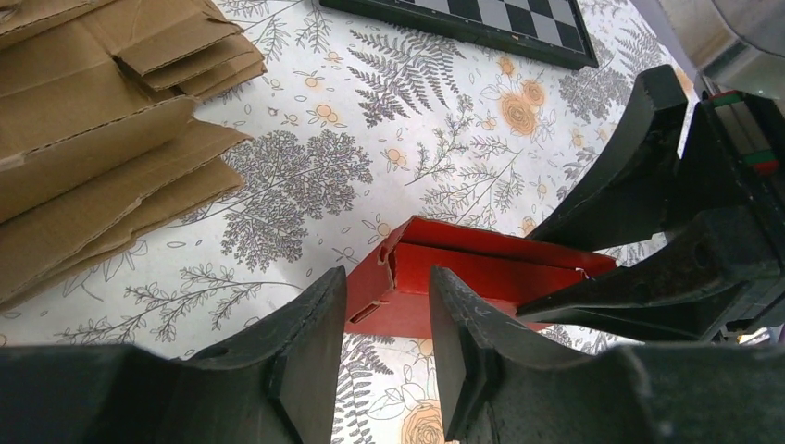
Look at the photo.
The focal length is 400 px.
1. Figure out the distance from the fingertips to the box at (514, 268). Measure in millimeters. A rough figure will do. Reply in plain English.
Straight-line range from the fingertips to the box at (514, 268): 84 mm.
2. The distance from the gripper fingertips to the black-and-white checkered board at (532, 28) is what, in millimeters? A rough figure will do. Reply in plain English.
Distance from the fingertips to the black-and-white checkered board at (532, 28): 363 mm.
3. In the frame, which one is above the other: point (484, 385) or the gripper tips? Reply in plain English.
In the frame, the gripper tips are above point (484, 385).
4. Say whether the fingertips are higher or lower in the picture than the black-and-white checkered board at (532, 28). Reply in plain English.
The fingertips are lower in the picture.
